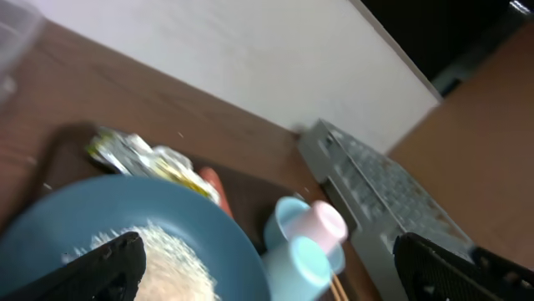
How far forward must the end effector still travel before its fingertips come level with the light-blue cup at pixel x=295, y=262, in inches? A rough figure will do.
~4 inches

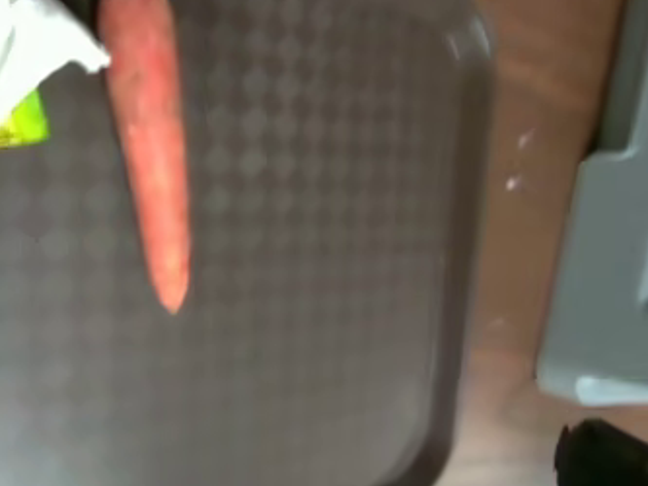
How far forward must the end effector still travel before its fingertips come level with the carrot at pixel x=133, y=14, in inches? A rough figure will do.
~6 inches

